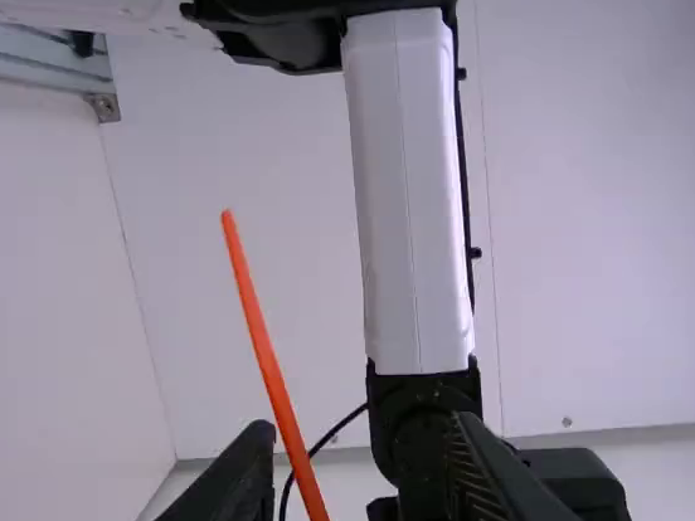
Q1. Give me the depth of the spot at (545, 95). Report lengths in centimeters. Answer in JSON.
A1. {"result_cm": 73.4}

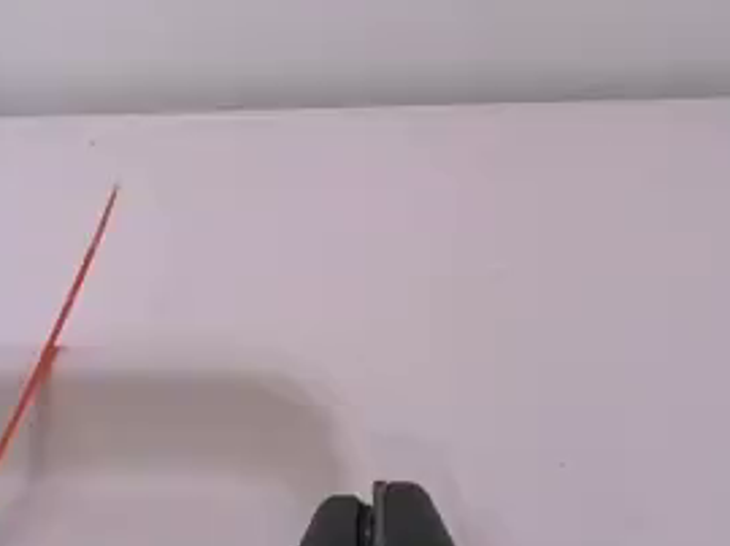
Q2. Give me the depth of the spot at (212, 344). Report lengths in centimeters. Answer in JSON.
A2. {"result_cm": 41.8}

